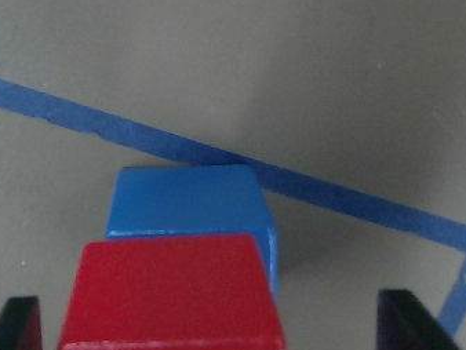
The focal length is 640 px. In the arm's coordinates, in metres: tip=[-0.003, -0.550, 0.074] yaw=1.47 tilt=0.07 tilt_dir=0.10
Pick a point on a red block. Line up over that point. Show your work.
Red block: at (173, 332)
Going straight down, the gripper lands at: (205, 314)
Gap right in the image ≈ -0.009 m
Gap up in the image ≈ 0.007 m (measured in the arm's xy plane; from this camera angle, the point appears below the landing spot)
Image right, in the arm's axes = (cos(yaw), sin(yaw)) = (cos(1.47), sin(1.47)) = (0.101, 0.995)
Image up, in the arm's axes = (-sin(yaw), cos(yaw)) = (-0.995, 0.101)
Move = gap right · image right + gap up · image up = -0.009 · (0.101, 0.995) + 0.007 · (-0.995, 0.101) = (-0.008, -0.008) m
New position = tip + move = (-0.003, -0.550) + (-0.008, -0.008) = (-0.011, -0.558) m
Length of the move = √((-0.008)² + (-0.008)²) = 0.011 m
Already lined up (within 0.02 m)? 0.011 < 0.02, so yes
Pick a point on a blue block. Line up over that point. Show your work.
Blue block: at (188, 200)
Going straight down, the gripper lands at: (205, 314)
Gap right in the image ≈ -0.002 m
Gap up in the image ≈ 0.014 m
Image right, in the arm's axes = (cos(yaw), sin(yaw)) = (cos(1.47), sin(1.47)) = (0.101, 0.995)
Image up, in the arm's axes = (-sin(yaw), cos(yaw)) = (-0.995, 0.101)
Move = gap right · image right + gap up · image up = -0.002 · (0.101, 0.995) + 0.014 · (-0.995, 0.101) = (-0.014, -0.001) m
New position = tip + move = (-0.003, -0.550) + (-0.014, -0.001) = (-0.017, -0.551) m
Length of the move = √((-0.014)² + (-0.001)²) = 0.014 m
Already lined up (within 0.02 m)? 0.014 < 0.02, so yes
